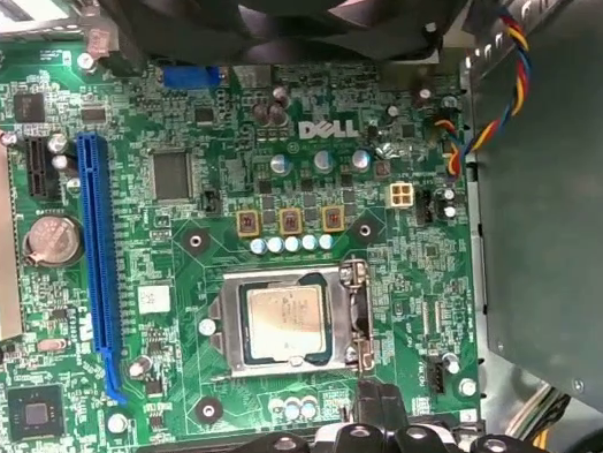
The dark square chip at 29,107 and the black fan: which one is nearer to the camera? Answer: the black fan
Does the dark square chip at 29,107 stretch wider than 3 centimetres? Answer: no
